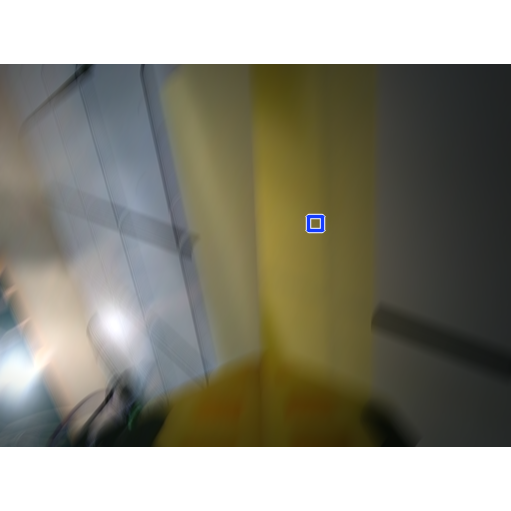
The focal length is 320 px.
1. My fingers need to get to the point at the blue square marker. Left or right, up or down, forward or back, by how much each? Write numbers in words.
Right fifteen millimetres, then up forty millimetres, then forward nineteen millimetres
